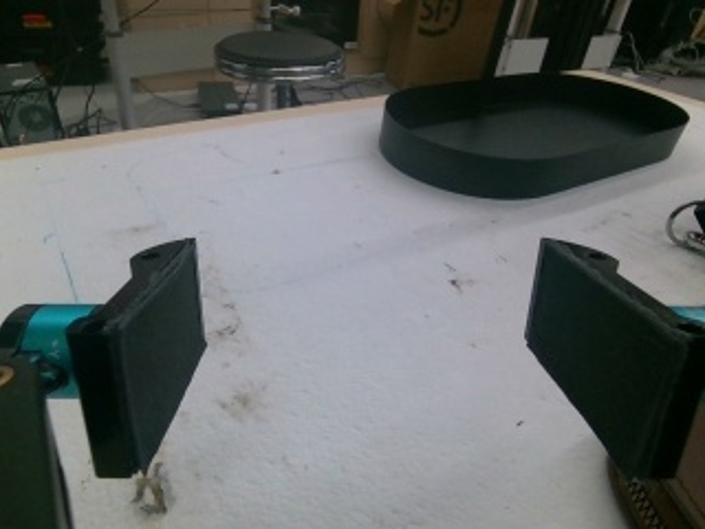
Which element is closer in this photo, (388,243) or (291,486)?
(291,486)

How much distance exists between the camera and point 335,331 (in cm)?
21.1

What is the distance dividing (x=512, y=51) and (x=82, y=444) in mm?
2331

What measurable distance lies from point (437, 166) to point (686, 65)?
159.38 inches

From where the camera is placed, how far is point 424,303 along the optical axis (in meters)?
0.23

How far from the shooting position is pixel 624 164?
379 mm

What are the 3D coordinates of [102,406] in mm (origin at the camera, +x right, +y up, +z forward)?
(-37, -21, 69)

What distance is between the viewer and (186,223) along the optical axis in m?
0.27

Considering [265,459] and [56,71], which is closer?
[265,459]

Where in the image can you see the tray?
(516,166)

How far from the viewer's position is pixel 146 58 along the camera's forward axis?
5.176ft

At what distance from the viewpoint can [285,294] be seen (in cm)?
22.8

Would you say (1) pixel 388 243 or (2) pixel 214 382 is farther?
(1) pixel 388 243

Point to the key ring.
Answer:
(688, 239)

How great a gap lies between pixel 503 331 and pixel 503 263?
5.7cm

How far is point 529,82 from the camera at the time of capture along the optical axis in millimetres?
494

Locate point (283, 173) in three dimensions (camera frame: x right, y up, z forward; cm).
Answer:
(-5.0, 6.5, 33.6)

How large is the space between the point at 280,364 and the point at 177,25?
191.7cm

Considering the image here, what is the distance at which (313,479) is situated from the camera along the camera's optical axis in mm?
155
